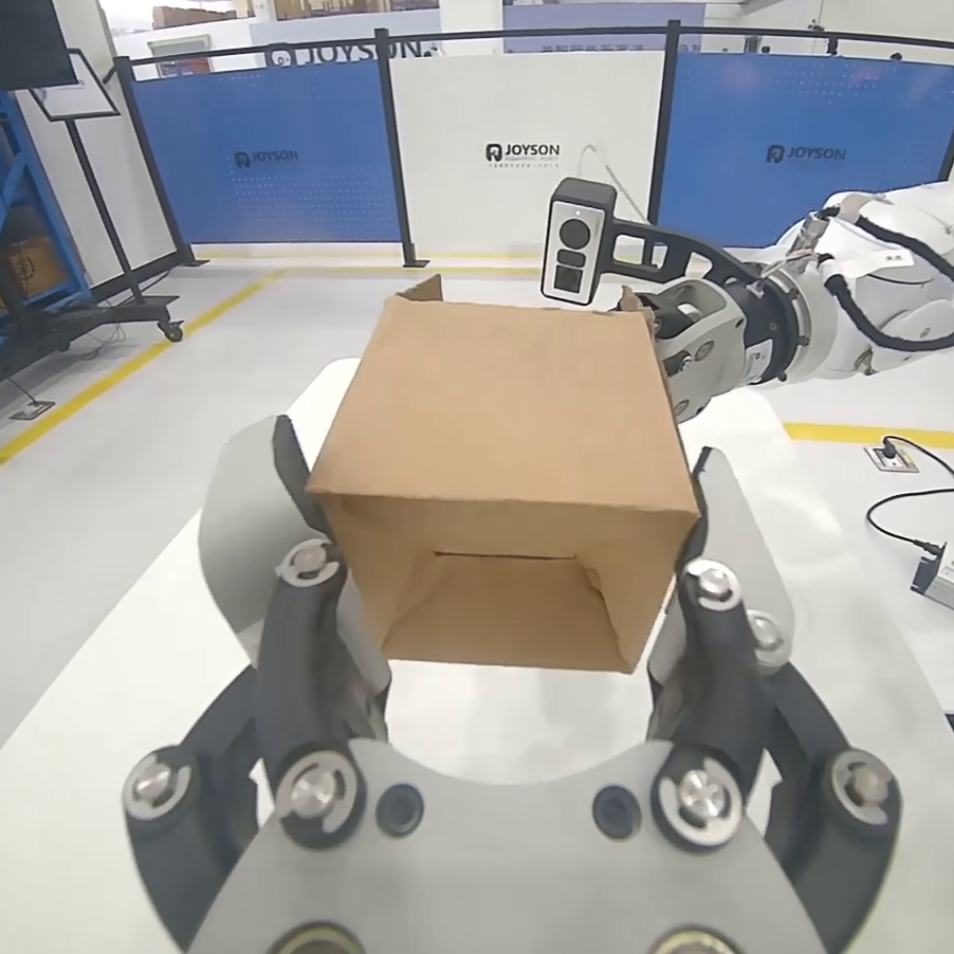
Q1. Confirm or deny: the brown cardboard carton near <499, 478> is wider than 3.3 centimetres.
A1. yes

